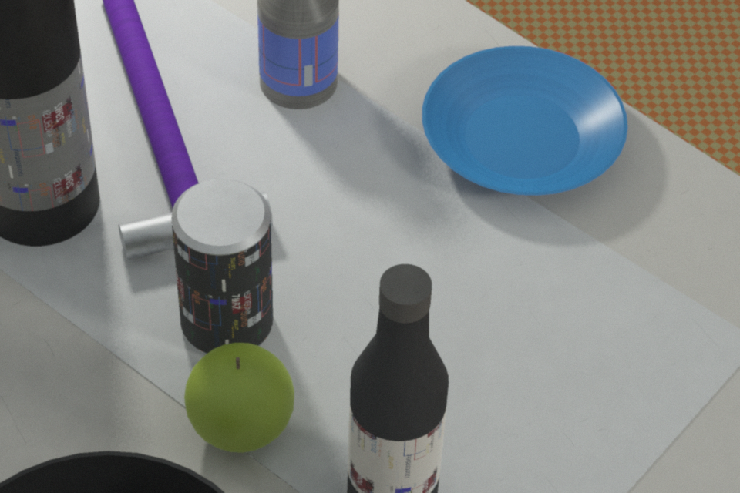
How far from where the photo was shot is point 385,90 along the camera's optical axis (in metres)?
1.48

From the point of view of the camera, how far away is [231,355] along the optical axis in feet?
4.02

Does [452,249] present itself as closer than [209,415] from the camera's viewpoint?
No

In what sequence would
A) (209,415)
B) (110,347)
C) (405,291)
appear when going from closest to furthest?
(405,291) → (209,415) → (110,347)

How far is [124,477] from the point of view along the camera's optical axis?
1133 mm

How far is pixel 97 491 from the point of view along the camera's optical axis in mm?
1144

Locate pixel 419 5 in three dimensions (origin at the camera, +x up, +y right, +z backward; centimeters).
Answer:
(20.1, 4.1, -154.3)

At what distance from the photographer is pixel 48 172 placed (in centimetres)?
130.9

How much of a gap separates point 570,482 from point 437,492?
9.7cm

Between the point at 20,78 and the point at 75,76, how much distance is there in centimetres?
5.0

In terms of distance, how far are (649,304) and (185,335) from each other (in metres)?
0.34

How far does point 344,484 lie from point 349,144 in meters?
0.31

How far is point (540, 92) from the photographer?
1472mm

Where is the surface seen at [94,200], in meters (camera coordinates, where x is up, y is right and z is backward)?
(0.034, -0.204, -1.375)

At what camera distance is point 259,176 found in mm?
1415

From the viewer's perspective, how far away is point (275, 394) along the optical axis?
121.7 centimetres

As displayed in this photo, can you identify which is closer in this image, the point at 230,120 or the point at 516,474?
the point at 516,474
